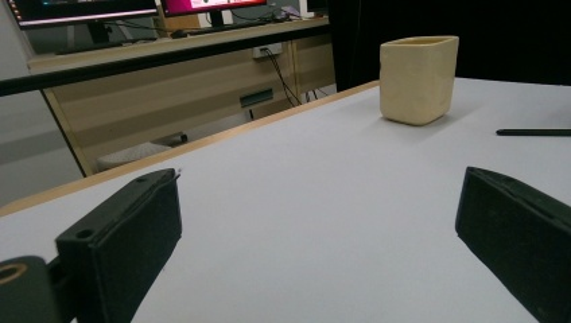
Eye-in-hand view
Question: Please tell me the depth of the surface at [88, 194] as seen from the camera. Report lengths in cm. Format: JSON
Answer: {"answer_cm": 35.4}

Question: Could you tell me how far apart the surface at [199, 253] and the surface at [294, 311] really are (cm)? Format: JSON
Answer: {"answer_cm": 9.6}

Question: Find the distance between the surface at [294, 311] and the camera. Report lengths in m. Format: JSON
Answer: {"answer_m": 0.182}

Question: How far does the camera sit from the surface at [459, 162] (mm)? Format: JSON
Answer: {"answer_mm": 313}

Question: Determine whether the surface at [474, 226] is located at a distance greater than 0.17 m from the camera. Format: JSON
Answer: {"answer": false}

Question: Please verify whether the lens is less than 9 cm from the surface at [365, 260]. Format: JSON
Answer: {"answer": false}

